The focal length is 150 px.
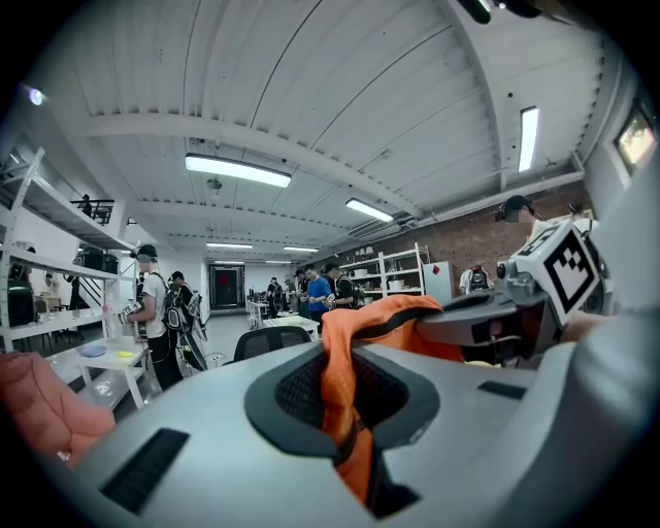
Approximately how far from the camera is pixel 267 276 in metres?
5.443

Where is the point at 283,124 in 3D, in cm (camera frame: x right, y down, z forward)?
(-52.3, -146.0, 128.1)

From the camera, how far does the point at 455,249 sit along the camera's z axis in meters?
2.976

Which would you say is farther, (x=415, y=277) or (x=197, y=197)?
(x=415, y=277)

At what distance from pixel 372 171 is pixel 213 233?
4.405 meters

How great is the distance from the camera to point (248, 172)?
57.81 inches

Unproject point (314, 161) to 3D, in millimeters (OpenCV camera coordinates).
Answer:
(-230, -1246, 1714)

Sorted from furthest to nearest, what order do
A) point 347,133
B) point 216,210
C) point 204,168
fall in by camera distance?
1. point 216,210
2. point 347,133
3. point 204,168

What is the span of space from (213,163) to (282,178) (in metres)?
0.773

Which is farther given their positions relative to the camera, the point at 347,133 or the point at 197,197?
the point at 197,197

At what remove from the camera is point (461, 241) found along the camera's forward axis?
9.408 ft

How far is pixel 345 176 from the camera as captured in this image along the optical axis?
6.657 feet

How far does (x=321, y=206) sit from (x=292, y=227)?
1226mm

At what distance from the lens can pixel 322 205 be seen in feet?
10.388

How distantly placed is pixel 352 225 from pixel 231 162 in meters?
3.446

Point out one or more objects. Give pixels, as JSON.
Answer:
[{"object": "orange fabric", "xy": [345, 397]}]

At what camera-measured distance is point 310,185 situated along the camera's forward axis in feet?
7.964

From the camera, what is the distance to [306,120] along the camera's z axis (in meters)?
1.270
